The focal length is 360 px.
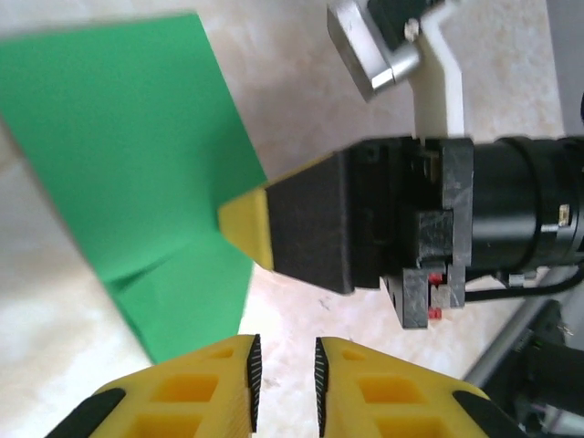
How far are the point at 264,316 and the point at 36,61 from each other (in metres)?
0.153

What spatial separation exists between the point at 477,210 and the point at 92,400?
13.4 centimetres

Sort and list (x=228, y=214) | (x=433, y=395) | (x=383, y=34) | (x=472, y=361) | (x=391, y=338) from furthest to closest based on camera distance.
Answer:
(x=472, y=361) → (x=391, y=338) → (x=228, y=214) → (x=383, y=34) → (x=433, y=395)

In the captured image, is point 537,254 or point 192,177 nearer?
point 537,254

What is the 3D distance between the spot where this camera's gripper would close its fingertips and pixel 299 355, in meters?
0.124

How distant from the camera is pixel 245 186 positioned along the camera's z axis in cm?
19.0

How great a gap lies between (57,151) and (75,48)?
43mm

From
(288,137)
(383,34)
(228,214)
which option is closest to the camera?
(383,34)

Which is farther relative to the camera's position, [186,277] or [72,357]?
[186,277]

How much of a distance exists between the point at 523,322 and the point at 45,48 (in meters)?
0.466

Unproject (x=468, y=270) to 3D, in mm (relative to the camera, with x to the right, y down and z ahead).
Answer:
(77, 20, 151)

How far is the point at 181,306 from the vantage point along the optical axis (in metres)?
0.168

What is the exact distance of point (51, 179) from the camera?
0.455ft

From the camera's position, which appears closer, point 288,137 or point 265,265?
point 265,265

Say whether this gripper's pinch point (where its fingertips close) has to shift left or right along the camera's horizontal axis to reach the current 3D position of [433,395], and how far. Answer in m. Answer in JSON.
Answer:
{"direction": "right", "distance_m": 0.025}

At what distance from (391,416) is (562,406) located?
40.9 cm

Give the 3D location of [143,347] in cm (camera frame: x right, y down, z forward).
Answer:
(-6.3, 5.5, 15.8)

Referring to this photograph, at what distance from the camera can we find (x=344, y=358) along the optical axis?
77mm

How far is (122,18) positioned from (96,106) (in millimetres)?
42

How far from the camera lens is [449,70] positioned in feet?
0.429

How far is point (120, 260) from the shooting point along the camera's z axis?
15.3 centimetres

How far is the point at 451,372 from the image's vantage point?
307 millimetres

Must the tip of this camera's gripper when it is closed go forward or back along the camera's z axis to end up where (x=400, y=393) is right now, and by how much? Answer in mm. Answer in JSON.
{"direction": "back", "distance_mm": 22}

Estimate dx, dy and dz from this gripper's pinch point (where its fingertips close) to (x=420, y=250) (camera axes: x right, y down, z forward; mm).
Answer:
(44, -25, 25)

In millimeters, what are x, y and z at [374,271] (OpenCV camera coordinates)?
(37, 21, 150)

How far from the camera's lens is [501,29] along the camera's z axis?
0.371 m

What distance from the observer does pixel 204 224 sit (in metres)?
0.176
